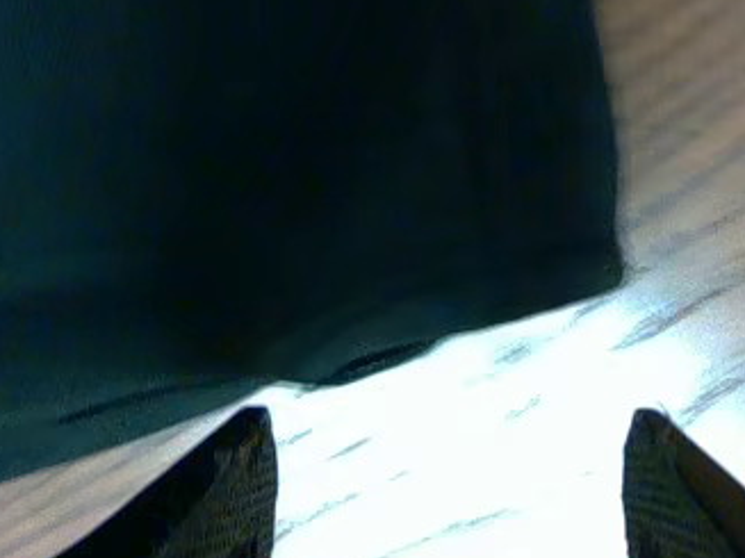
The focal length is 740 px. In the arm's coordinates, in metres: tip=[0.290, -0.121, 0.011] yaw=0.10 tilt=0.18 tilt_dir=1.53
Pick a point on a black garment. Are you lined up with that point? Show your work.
Black garment: pixel (172, 144)
Going straight down, the gripper lands at: (446, 376)
Error right in the image ≈ -0.039 m
Error up in the image ≈ 0.039 m
Image right, in the arm's axes = (cos(yaw), sin(yaw)) = (cos(0.10), sin(0.10)) = (0.995, 0.100)
Image up, in the arm's axes = (-sin(yaw), cos(yaw)) = (-0.100, 0.995)
Move = error right · image right + error up · image up = -0.039 · (0.995, 0.100) + 0.039 · (-0.100, 0.995) = (-0.043, 0.035) m
New position = tip + move = (0.290, -0.121) + (-0.043, 0.035) = (0.247, -0.086) m
Length of the move = √((-0.043)² + 0.035²) = 0.055 m
Lined up (within 0.02 m)? 0.055 ≥ 0.02, so no
